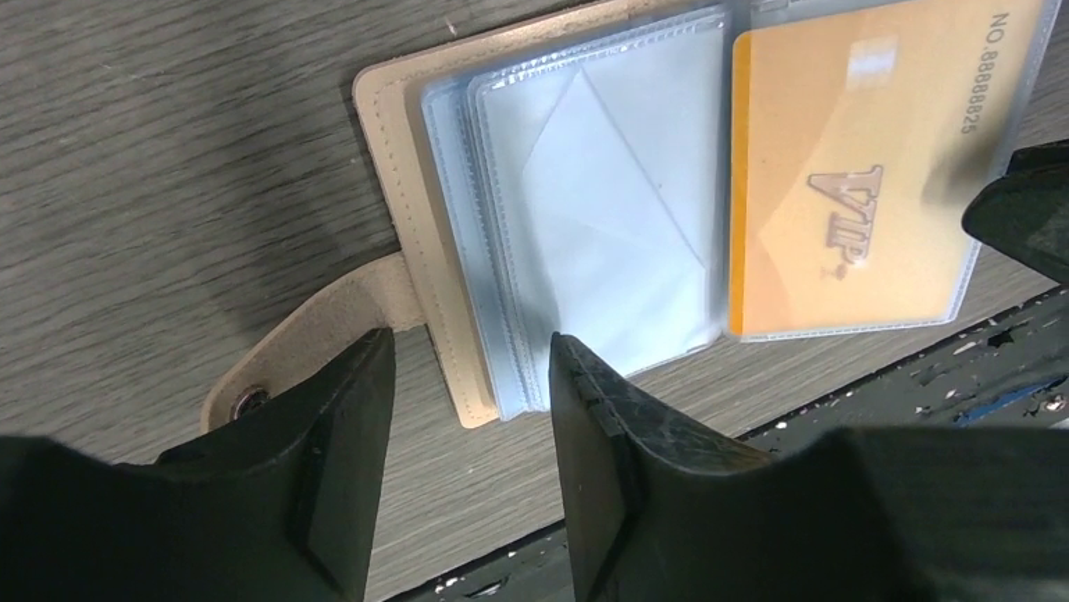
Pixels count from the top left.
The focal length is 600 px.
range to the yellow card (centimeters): 12.3
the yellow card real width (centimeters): 5.4
